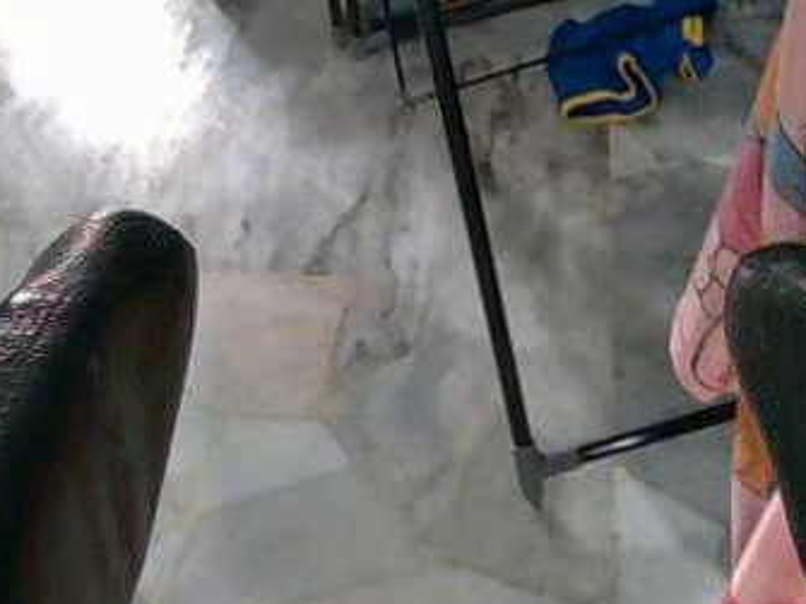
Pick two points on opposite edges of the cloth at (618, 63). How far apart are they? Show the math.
Real size ~ 21.1 cm
Opposite edges: (551, 84), (705, 37)
Apparent size = sqrt((705 - 551)**2 + (84 - 37)**2) = 161 px
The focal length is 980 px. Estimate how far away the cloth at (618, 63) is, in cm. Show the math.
Depth = focal length * real size / apparent size = 980 * 21.1 / 161 = 128.4 cm
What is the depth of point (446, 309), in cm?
106.6
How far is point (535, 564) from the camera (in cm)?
84.8
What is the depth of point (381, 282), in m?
1.11
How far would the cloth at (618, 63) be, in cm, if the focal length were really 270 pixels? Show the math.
Depth = focal length * real size / apparent size = 270 * 21.1 / 161 = 35.4 cm
